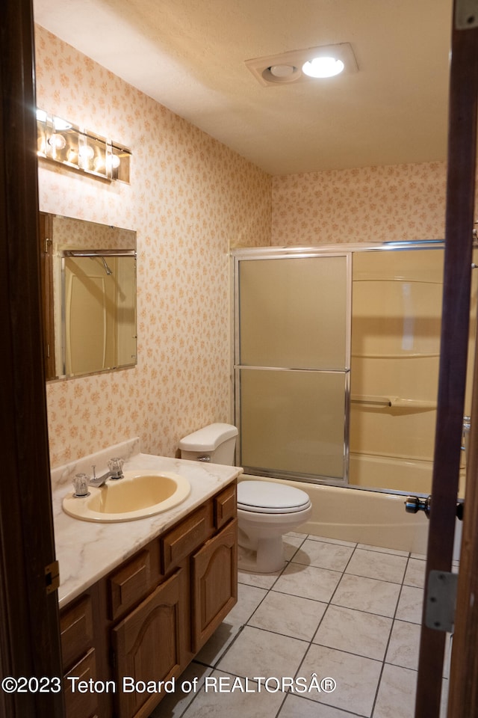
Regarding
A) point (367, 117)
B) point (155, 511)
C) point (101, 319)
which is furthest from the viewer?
point (367, 117)

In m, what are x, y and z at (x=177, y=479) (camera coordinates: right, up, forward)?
(-0.26, -0.50, 2.09)

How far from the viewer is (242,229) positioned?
369 centimetres

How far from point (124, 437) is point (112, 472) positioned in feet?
1.22

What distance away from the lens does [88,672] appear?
1.41 metres

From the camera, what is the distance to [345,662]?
215cm

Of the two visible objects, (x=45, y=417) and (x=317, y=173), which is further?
(x=317, y=173)

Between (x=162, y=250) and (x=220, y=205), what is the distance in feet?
2.71

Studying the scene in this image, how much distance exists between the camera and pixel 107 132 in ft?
7.43

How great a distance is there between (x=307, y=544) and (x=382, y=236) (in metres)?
2.37

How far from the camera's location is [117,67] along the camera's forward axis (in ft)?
7.23

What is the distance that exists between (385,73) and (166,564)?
7.36ft

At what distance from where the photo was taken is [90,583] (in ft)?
4.53

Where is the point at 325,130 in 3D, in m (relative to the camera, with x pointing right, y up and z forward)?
(0.52, 1.38, 3.03)

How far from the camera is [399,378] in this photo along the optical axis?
4.00 m

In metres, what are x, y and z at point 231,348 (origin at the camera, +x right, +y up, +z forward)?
(-0.06, 0.07, 3.59)

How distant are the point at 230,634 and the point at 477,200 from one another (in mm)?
2104

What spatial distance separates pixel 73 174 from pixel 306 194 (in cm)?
246

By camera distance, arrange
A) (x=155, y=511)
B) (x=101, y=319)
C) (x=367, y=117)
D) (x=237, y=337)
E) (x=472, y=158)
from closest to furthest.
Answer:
(x=472, y=158) → (x=155, y=511) → (x=101, y=319) → (x=367, y=117) → (x=237, y=337)

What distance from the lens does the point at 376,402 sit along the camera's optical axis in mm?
4059

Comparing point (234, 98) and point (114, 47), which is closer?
point (114, 47)

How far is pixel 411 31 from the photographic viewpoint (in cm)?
189
